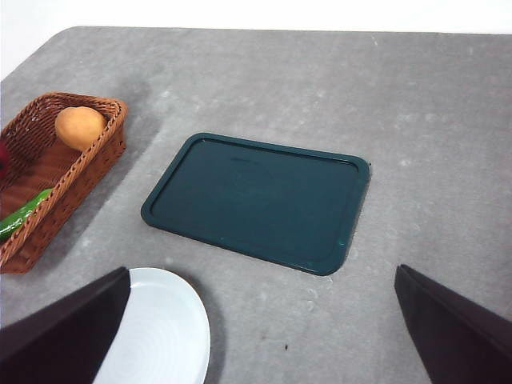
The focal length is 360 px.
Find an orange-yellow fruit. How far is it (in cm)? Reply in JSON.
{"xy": [78, 126], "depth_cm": 50.3}
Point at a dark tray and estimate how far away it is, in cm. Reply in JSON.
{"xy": [280, 204], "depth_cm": 43.2}
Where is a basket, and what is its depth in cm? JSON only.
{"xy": [43, 163], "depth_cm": 56.9}
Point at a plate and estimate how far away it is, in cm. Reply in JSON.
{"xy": [161, 344], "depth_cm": 36.2}
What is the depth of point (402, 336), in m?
0.33
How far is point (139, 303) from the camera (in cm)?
39.2
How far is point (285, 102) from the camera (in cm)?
54.8
